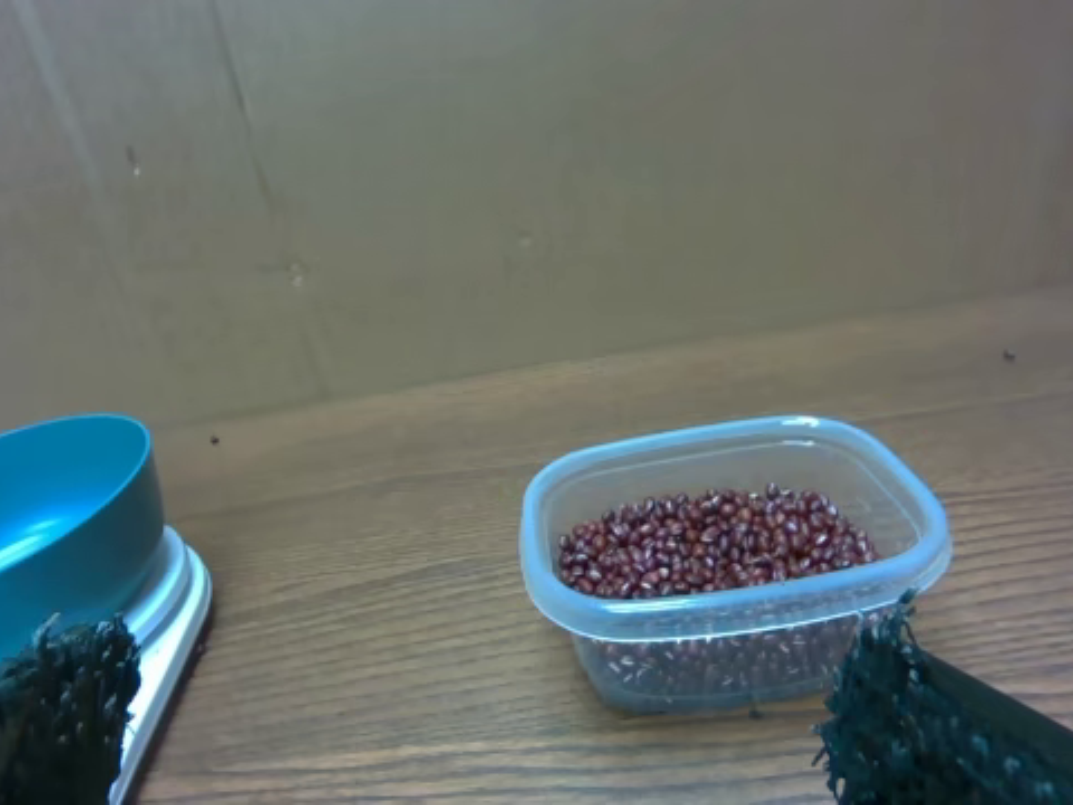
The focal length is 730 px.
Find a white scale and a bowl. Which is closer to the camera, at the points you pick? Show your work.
White scale: pixel (168, 607), depth: about 36.6 cm
Bowl: pixel (725, 649), depth: about 26.2 cm
Comparison: 26.2 < 36.6
Closer to the camera: bowl
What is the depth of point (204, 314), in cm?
61.2
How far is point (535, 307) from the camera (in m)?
0.608
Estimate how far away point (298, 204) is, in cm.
57.1
